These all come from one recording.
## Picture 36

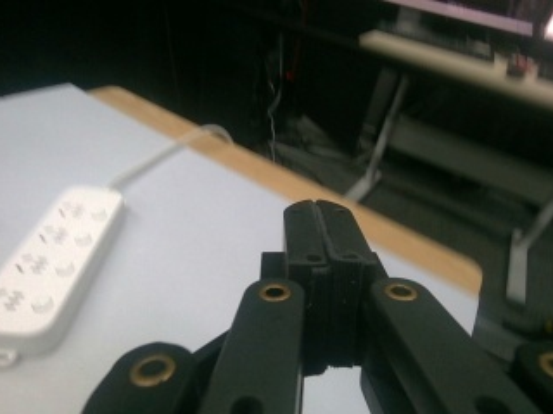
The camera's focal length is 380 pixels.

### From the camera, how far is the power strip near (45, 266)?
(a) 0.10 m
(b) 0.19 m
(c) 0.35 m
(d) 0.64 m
(c)

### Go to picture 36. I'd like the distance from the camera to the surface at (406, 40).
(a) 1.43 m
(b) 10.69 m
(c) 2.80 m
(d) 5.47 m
(a)

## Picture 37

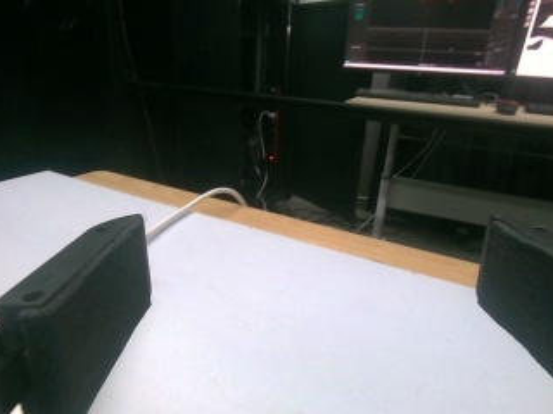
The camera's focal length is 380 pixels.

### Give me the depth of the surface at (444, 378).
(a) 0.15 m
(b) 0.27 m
(b)

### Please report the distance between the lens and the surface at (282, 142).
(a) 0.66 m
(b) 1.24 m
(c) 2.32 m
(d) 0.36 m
(c)

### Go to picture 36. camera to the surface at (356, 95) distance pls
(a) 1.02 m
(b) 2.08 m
(b)

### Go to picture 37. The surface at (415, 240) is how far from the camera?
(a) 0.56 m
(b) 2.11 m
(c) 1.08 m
(b)

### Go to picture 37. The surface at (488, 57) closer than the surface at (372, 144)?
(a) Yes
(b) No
(a)

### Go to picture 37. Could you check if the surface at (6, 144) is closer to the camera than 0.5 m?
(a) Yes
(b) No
(b)

